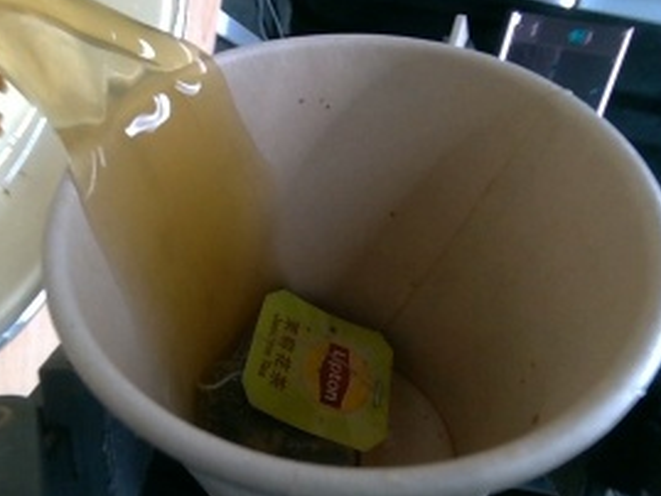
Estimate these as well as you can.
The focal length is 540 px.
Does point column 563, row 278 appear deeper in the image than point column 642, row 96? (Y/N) N
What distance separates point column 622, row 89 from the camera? 1.81 m.
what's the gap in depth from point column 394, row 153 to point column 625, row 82 Point column 625, row 82 sits 1.70 m further back.
